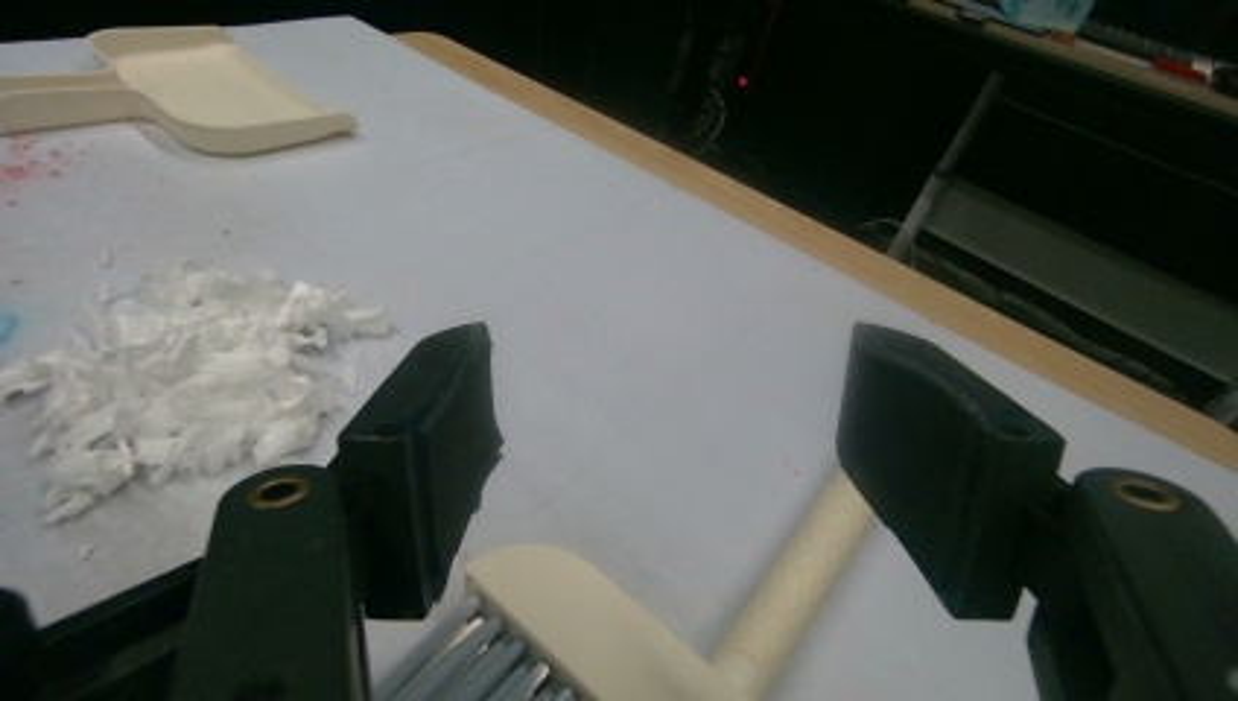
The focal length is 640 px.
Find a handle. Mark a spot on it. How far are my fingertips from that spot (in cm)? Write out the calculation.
Where the fingertips would meet: pixel (668, 387), depth ≈ 11.2 cm
Handle: pixel (783, 606), depth ≈ 22.9 cm
Ahead = object depth − fingertip depth = 22.9 − 11.2 = 11.7 cm
Right of the fingertips ≈ 5.1 cm
Down from the fingertips ≈ 8.6 cm
Total distance = √(ahead² + right² + down²) = √(11.7² + 5.1² + 8.6²) = 15.4 cm
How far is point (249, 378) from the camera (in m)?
0.236
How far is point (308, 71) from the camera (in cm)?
49.7
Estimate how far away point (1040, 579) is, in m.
0.069
